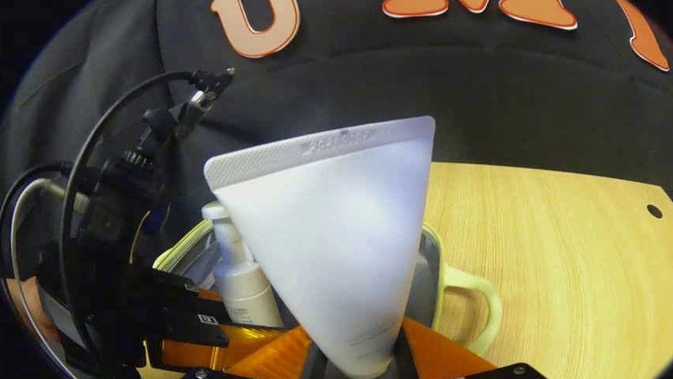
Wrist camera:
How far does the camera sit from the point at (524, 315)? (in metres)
The depth is 0.21 metres.
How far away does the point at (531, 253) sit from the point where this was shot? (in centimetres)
Roughly 28 centimetres.
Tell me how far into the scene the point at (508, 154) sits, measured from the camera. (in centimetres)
About 47 centimetres.
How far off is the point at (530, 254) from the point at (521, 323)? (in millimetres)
About 126 millimetres apart.
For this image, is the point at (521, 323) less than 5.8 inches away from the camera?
No
